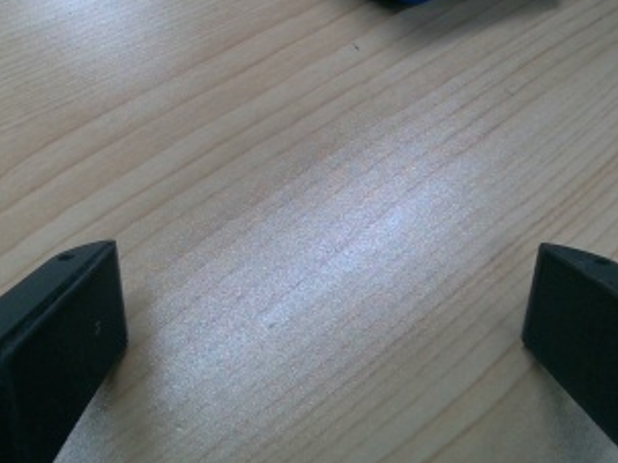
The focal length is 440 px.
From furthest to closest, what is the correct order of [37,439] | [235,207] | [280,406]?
[235,207] > [280,406] > [37,439]

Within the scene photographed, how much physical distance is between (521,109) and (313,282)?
8.3 centimetres

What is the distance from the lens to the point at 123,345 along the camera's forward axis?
0.094 metres

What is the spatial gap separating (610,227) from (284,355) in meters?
0.088

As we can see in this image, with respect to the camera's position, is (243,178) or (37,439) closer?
(37,439)

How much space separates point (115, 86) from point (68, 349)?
0.302 ft

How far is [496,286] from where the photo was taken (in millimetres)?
106

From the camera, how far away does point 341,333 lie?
0.099 m

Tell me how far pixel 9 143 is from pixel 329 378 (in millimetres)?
108

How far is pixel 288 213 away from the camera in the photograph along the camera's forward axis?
0.113m

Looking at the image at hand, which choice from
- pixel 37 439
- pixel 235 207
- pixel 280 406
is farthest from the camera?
pixel 235 207

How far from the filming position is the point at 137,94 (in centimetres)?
13.0

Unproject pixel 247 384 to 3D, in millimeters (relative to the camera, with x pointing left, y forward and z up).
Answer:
(13, 93, -32)

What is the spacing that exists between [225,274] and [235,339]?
1.6cm

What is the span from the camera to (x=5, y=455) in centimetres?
5.7

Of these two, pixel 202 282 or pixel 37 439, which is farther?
pixel 202 282

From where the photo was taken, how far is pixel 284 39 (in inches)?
5.65

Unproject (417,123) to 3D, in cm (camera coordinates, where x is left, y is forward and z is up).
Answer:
(-3.1, 12.9, 3.1)

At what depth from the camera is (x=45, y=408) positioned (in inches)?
2.45

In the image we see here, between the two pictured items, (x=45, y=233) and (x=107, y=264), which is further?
(x=45, y=233)

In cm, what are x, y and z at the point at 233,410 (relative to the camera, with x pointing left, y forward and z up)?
(1.6, 9.0, -3.7)

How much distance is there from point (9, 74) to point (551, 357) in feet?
0.537

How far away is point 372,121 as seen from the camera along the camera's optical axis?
0.129 m
